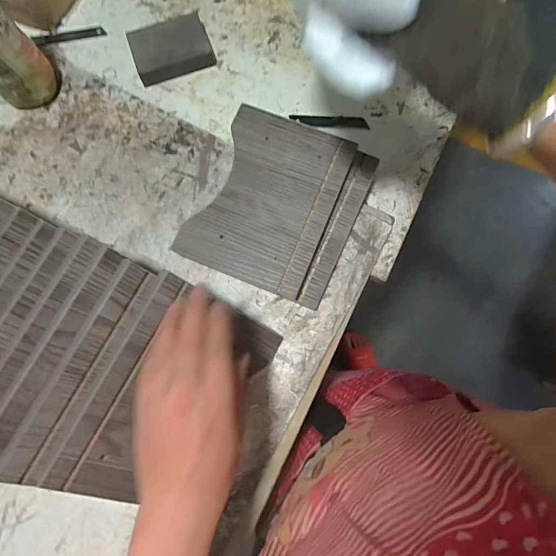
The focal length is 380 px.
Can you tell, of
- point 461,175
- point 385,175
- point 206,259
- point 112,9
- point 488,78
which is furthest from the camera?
point 461,175

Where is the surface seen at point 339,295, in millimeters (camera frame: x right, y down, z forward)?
(69, 20, 428)

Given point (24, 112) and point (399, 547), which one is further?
point (24, 112)

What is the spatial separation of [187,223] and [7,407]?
8.99 inches

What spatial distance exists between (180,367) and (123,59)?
46.9cm

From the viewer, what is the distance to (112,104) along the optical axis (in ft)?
1.598

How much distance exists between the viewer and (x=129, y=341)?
0.318 meters

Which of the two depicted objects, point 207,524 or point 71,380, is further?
point 71,380

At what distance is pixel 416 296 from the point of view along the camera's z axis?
138.5 centimetres

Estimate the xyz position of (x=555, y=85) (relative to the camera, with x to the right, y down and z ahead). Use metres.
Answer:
(0.155, -0.108, 0.213)

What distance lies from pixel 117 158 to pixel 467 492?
1.570 ft

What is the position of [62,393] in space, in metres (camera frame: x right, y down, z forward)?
(-0.173, 0.092, 0.306)

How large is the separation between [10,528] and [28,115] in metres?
0.475

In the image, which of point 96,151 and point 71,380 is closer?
point 71,380

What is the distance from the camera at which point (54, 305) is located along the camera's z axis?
316 millimetres

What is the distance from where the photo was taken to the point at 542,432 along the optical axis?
0.182 meters

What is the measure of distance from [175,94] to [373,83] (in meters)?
0.351

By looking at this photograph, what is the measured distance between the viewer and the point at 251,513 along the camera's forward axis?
38.5 centimetres

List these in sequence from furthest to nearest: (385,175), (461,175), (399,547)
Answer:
(461,175)
(385,175)
(399,547)

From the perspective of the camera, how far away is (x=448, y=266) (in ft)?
4.452

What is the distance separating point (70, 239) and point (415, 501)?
318 millimetres

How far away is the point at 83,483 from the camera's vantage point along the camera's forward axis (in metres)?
0.314

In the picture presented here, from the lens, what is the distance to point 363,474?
0.789ft
